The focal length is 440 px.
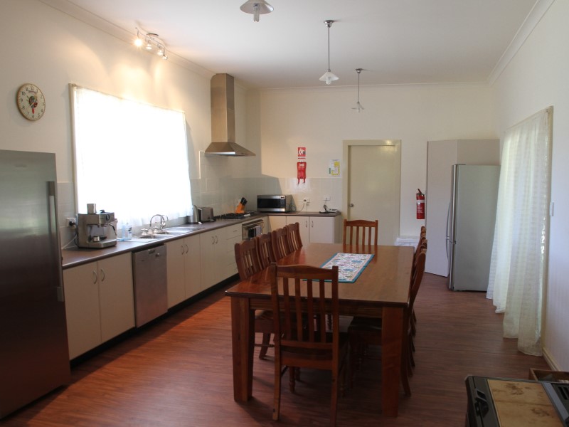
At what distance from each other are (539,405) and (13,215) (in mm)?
2976

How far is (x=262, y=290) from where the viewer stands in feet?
9.11

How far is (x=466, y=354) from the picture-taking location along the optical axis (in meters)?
3.56

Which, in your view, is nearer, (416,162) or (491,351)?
(491,351)

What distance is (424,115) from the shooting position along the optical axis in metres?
6.80

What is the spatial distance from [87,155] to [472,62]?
4662 millimetres

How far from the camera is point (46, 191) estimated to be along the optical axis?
9.85ft

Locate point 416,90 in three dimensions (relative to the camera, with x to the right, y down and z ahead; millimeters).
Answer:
(2089, -1951, 6807)

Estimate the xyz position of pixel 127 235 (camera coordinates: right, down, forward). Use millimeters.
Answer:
(-1611, 231, 4594)

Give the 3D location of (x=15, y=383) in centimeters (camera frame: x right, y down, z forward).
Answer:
(-168, 106, 282)

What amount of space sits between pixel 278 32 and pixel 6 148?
2.61 metres

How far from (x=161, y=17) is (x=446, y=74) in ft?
13.3

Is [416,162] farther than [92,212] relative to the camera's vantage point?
Yes

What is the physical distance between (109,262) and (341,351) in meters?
2.09

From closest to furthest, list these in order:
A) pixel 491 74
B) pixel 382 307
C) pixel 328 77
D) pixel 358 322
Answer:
1. pixel 382 307
2. pixel 358 322
3. pixel 328 77
4. pixel 491 74

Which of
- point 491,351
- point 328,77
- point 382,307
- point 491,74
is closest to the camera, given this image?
point 382,307

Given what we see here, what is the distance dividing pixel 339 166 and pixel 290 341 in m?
4.88

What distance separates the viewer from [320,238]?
22.6 feet

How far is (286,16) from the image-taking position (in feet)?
12.9

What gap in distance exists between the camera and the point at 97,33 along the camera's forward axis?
4183 millimetres

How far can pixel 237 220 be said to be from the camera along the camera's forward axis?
613 cm

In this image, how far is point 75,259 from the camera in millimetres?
3415

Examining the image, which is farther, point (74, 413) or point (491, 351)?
point (491, 351)
